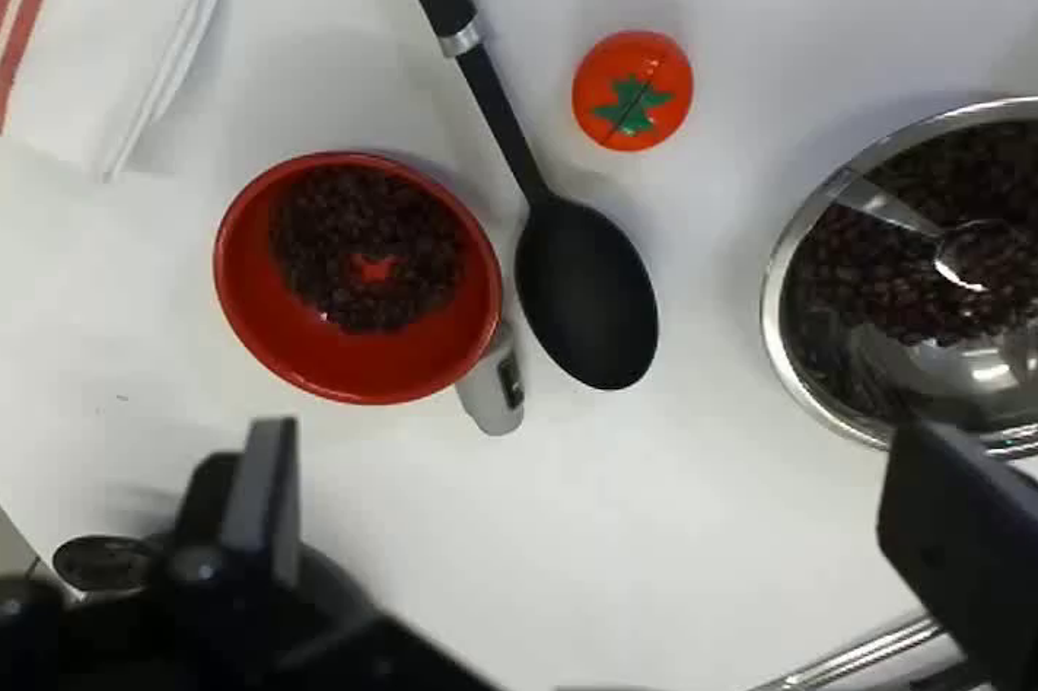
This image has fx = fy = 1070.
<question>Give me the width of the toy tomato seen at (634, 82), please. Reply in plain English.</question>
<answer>The real-world width of the toy tomato seen at (634, 82) is close to 5.6 centimetres.</answer>
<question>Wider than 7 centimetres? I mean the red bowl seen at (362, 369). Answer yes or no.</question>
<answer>Yes.</answer>
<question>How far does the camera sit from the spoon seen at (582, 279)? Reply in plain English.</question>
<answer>The spoon seen at (582, 279) has a depth from the camera of 58.4 centimetres.</answer>
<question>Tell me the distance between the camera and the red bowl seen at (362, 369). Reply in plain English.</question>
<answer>In this image, the depth of the red bowl seen at (362, 369) is roughly 65.1 centimetres.</answer>
